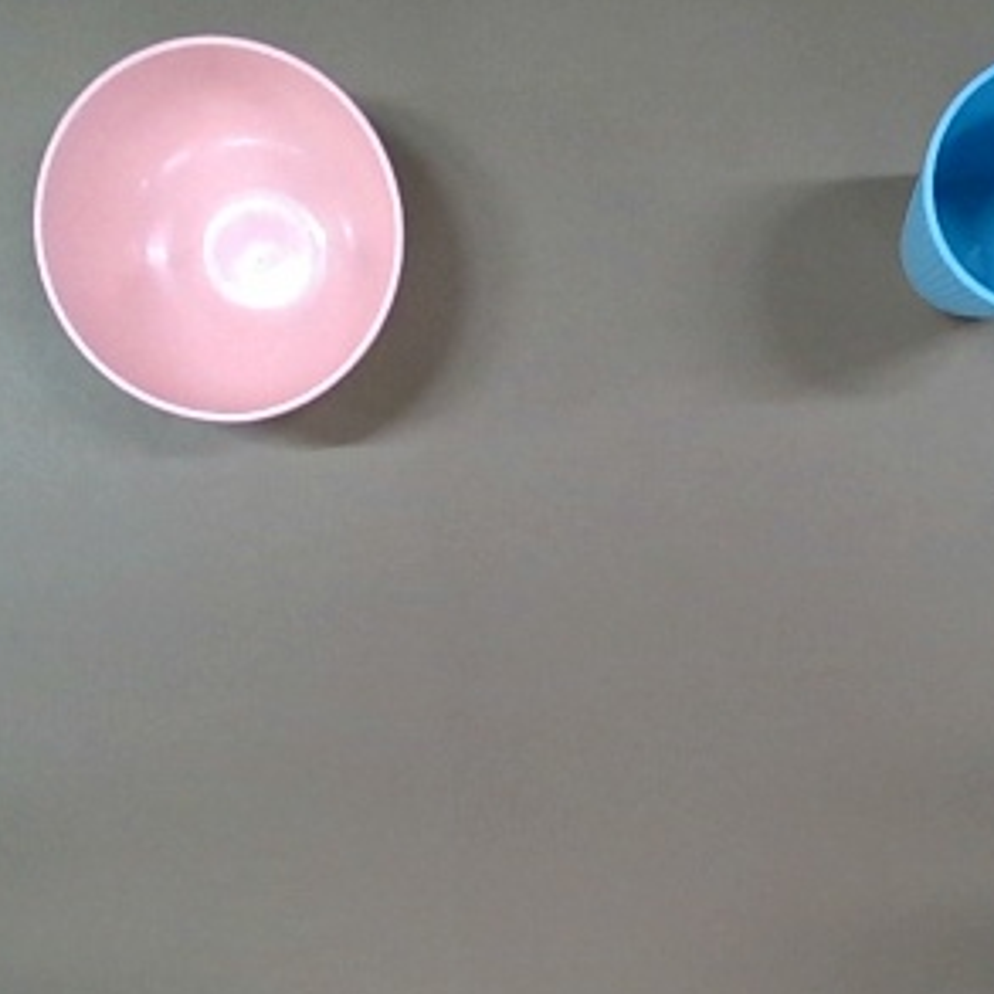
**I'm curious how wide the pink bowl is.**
Approx. 5.3 in

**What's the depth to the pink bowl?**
Approx. 20.7 in

